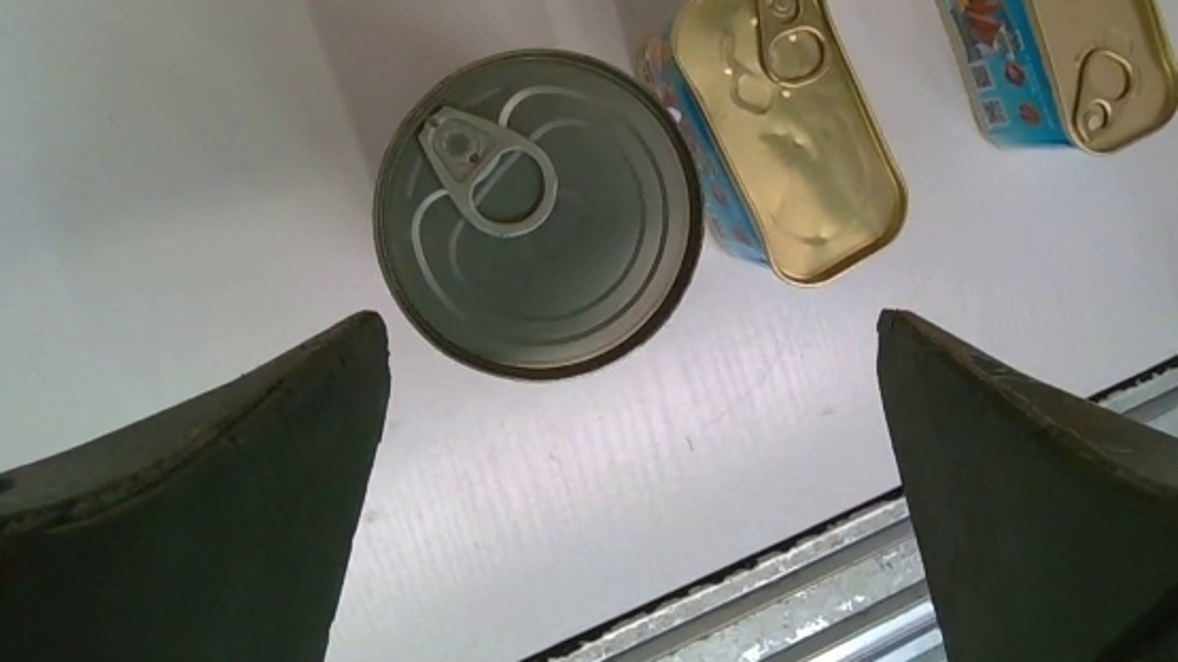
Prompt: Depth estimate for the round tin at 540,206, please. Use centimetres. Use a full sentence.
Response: The z-distance from the camera to the round tin at 540,206 is 18.6 centimetres.

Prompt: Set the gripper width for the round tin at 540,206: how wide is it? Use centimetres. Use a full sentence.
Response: The width of the round tin at 540,206 is 7.3 centimetres.

